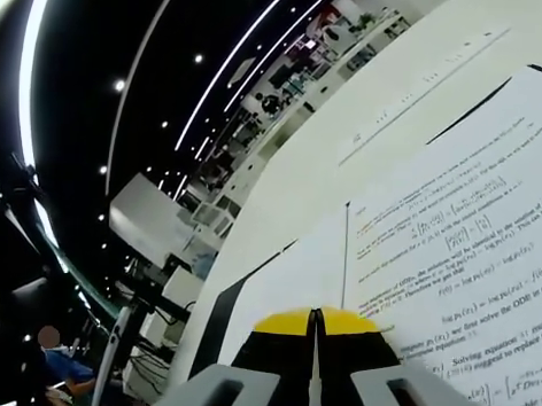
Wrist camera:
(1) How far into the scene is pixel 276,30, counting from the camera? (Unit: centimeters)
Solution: 503 centimeters
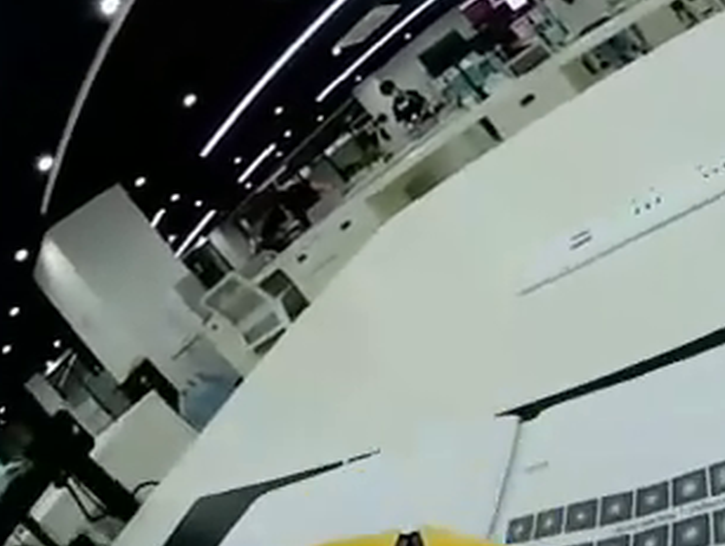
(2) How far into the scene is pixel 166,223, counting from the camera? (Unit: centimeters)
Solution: 522 centimeters
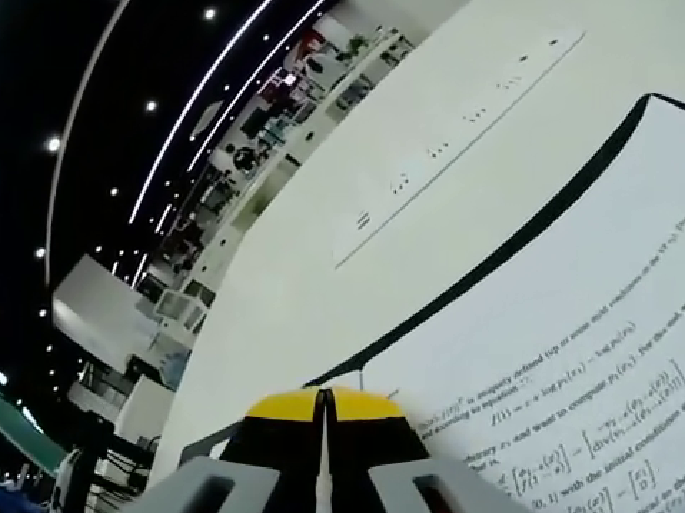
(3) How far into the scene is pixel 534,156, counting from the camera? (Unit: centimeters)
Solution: 14 centimeters
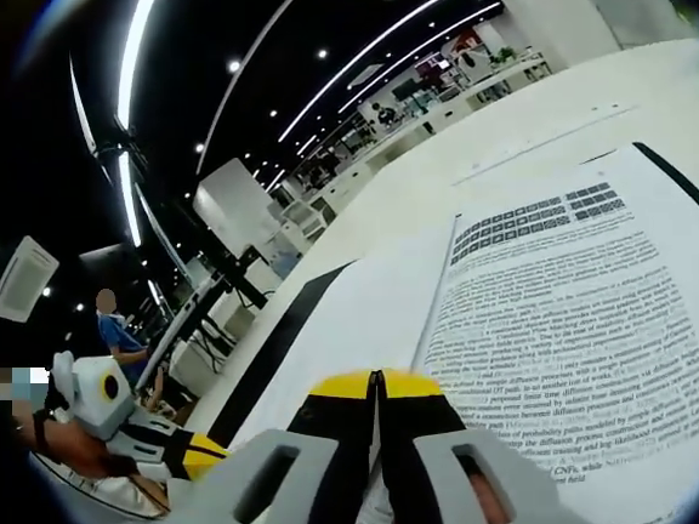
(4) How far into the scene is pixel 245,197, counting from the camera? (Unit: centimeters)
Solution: 436 centimeters
